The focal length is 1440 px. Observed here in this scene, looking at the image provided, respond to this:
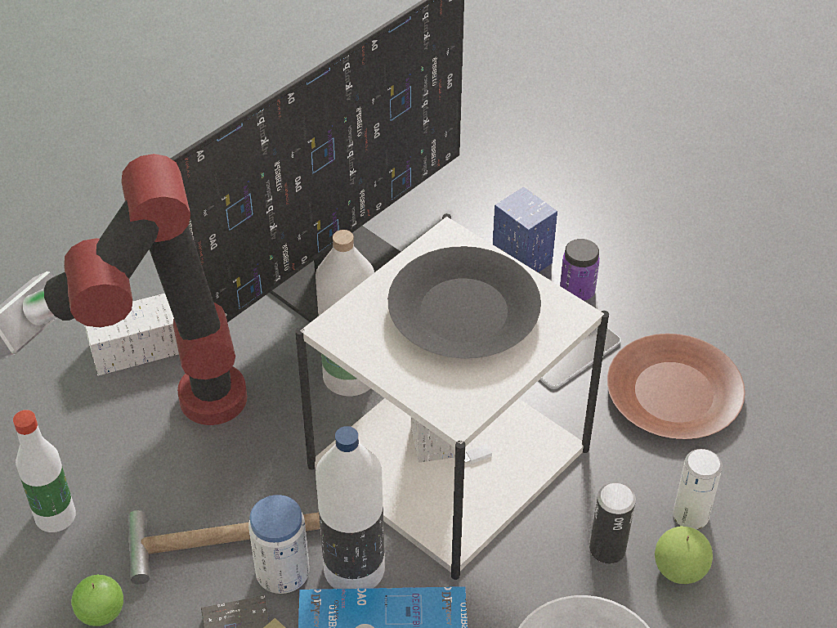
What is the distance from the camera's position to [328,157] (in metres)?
2.256

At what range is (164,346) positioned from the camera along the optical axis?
7.622ft

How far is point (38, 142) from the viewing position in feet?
8.872

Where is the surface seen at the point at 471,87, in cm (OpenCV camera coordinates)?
(10.3, -44.3, 281.6)

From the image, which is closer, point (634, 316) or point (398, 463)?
point (398, 463)

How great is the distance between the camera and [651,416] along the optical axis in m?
2.256

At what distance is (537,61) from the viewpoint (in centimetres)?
287.3

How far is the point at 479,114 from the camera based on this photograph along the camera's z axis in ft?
9.058

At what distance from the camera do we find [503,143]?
270.5 cm

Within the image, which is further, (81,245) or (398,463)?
(398,463)

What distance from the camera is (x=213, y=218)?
2.118 metres

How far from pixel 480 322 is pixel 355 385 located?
0.365 metres

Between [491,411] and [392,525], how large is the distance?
0.332m

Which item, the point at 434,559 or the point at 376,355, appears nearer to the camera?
the point at 376,355

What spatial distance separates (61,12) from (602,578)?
66.53 inches

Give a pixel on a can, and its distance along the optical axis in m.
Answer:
(612, 522), 1.999 m

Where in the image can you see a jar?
(580, 268)

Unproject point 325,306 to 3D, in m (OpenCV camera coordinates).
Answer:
(-0.139, -0.012, 2.151)

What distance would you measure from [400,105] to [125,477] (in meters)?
0.734
